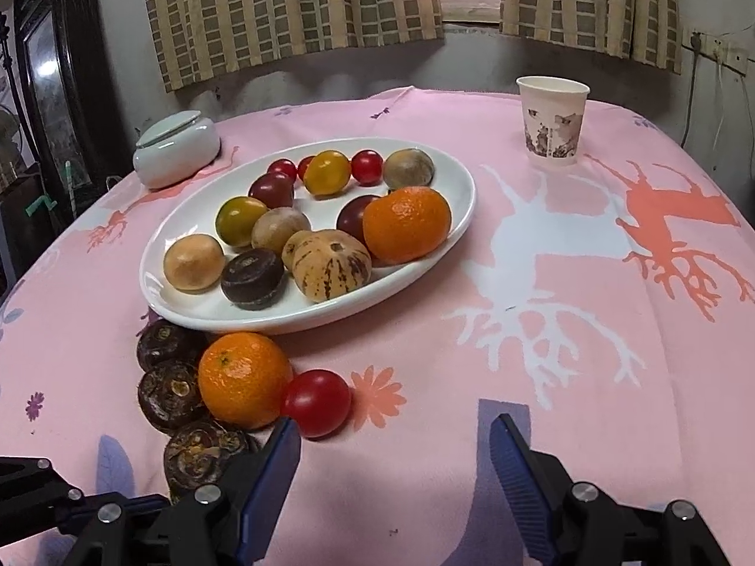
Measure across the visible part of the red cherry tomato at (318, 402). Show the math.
True size ≈ 2.9 cm
Edges: (294, 377), (340, 426)
Size in pixels = √((340 - 294)² + (426 - 377)²) = 67 px
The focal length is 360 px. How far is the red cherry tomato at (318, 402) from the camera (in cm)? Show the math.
Depth = focal length × true size / size in pixels = 360 × 2.9 / 67 = 15.6 cm
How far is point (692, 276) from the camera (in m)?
0.183
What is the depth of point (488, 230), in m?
0.243
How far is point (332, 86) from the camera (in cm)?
88.6
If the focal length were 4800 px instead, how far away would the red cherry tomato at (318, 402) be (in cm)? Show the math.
Depth = focal length × true size / size in pixels = 4800 × 2.9 / 67 = 207.8 cm
